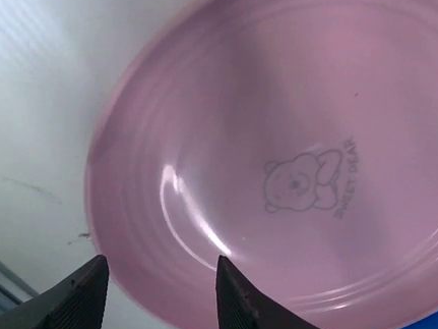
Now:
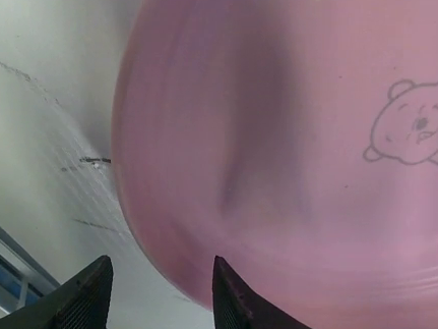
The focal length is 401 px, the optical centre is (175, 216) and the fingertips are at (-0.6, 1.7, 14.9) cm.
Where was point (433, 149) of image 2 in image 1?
[312, 199]
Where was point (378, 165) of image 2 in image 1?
[277, 215]
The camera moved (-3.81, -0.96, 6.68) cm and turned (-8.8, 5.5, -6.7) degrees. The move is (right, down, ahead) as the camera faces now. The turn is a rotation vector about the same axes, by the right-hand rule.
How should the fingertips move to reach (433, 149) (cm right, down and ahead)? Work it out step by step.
Match in image 1: (312, 199)
Lens distortion: small
Corrected for the turn = (312, 199) rotated by (8.8, -5.5, 6.7) degrees = (277, 152)
Disparity in x = 277 - 433 = -156 px
Pixels from centre = 277 - 175 = 102 px
Depth = (focal length · move right - pixels from centre · move ahead) / disparity = (401 · (-3.81) - 102 · 6.68) / (-156) = (-1527.81 - 681.36) / (-156) = -2209.17 / (-156) = 14.2 cm
Right of the camera ≈ 9.3 cm
Down from the camera ≈ -2.4 cm
Offset = (right, down, depth) - fingertips = (9.3, -2.4, 14.2) - (-0.6, 1.7, 14.9) = (9.9, -4.1, -0.7) cm
Between the fingers? no
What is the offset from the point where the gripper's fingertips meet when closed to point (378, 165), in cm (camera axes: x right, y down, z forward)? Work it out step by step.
Match in image 1: (277, 215)
Lens distortion: small
Corrected for the turn = (277, 215) rotated by (8.8, -5.5, 6.7) degrees = (241, 163)
Disparity in x = 241 - 378 = -137 px
Pixels from centre = 241 - 175 = 66 px
Depth = (focal length · move right - pixels from centre · move ahead) / disparity = (401 · (-3.81) - 66 · 6.68) / (-137) = (-1527.81 - 440.88) / (-137) = -1968.69 / (-137) = 14.4 cm
Right of the camera = (x - centre x) · depth / focal length = (378 - 175) · 14.4 / 401 = 7.3 cm
Down from the camera = (y - centre y) · depth / focal length = (165 - 216) · 14.4 / 401 = -1.8 cm
Offset = (right, down, depth) - fingertips = (7.3, -1.8, 14.4) - (-0.6, 1.7, 14.9) = (7.9, -3.5, -0.5) cm
Between the fingers? no
